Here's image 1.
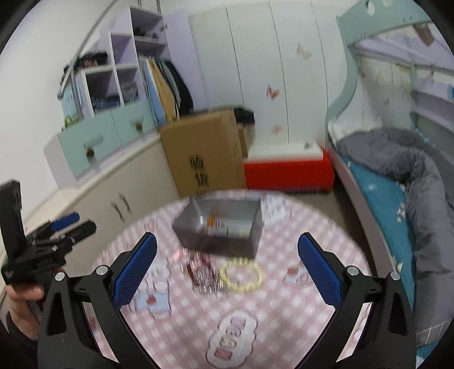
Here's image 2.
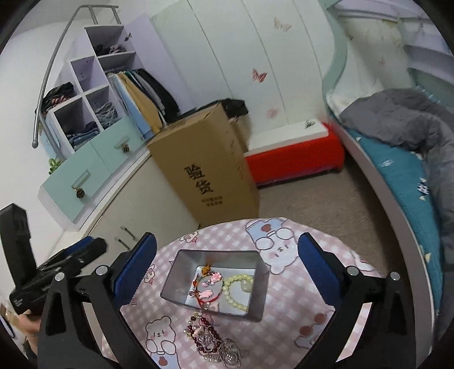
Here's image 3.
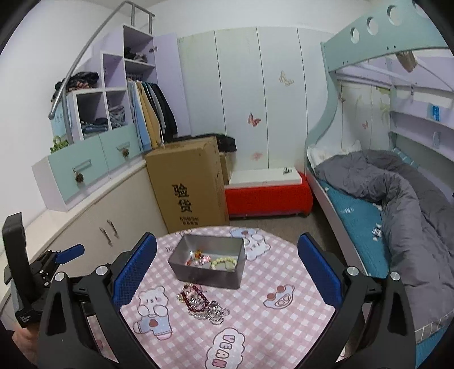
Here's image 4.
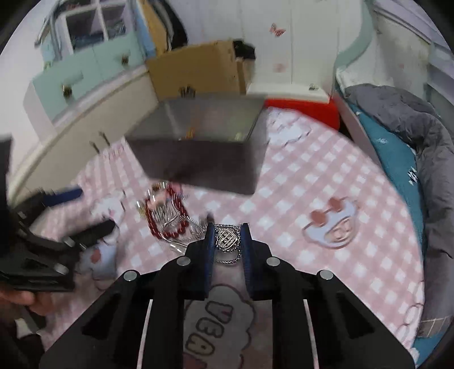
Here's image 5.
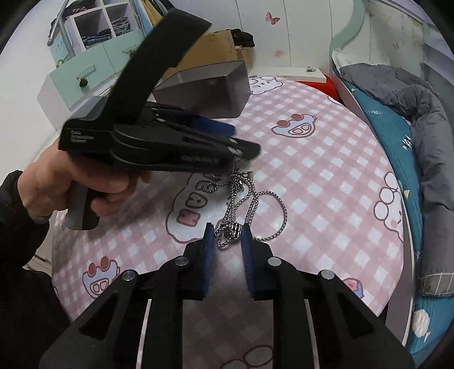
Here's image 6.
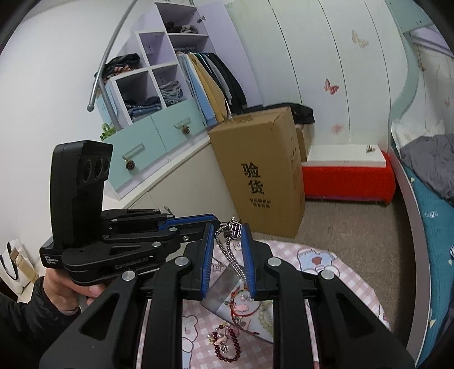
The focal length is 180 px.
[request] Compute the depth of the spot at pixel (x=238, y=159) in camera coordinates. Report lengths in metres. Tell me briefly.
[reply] Approximately 1.011 m.
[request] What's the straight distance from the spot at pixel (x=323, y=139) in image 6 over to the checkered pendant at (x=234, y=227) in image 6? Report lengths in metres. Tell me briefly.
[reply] Roughly 1.491 m.
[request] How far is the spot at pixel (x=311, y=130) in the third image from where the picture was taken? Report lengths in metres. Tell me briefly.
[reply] 1.469 m.
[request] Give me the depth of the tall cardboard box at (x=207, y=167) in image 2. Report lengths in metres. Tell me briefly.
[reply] About 0.991 m from the camera.
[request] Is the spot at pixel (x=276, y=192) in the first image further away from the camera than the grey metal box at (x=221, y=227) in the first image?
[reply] Yep.
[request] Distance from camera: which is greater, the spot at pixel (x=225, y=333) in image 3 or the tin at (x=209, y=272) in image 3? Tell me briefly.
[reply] The tin at (x=209, y=272) in image 3 is farther.
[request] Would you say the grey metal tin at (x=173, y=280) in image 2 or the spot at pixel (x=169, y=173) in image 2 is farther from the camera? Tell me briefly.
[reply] The spot at pixel (x=169, y=173) in image 2 is farther.
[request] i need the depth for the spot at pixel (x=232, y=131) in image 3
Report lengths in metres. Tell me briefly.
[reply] It's roughly 1.611 m from the lens.
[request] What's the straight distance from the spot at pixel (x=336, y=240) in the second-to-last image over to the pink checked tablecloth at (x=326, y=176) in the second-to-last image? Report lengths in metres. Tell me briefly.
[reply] It's about 0.065 m.
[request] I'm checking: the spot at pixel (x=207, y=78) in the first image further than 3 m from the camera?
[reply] Nope.
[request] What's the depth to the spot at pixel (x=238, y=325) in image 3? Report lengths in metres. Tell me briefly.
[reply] Maybe 0.234 m.
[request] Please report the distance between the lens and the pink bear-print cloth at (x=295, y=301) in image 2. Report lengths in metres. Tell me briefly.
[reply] It's roughly 0.196 m from the lens.
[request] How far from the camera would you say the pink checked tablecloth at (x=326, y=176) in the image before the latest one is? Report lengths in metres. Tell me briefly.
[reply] Roughly 0.150 m from the viewpoint.
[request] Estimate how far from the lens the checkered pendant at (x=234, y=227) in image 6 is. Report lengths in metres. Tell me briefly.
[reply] Roughly 0.140 m from the viewpoint.
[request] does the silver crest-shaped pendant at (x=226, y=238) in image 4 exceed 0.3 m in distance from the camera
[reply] Nope.
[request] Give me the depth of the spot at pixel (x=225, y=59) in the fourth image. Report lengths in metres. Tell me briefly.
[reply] Roughly 0.747 m.
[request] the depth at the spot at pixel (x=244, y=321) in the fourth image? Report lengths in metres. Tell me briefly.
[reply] Looks like 0.098 m.
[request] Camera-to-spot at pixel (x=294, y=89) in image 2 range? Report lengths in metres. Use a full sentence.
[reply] The camera is 1.206 m from the spot at pixel (x=294, y=89) in image 2.
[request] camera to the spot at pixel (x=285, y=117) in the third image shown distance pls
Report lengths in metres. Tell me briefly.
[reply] Close to 1.473 m.
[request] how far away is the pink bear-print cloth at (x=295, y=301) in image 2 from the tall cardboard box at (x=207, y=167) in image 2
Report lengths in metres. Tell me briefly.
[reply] approx 0.863 m
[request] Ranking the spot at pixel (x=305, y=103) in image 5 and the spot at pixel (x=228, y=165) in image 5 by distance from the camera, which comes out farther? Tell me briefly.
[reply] The spot at pixel (x=305, y=103) in image 5.
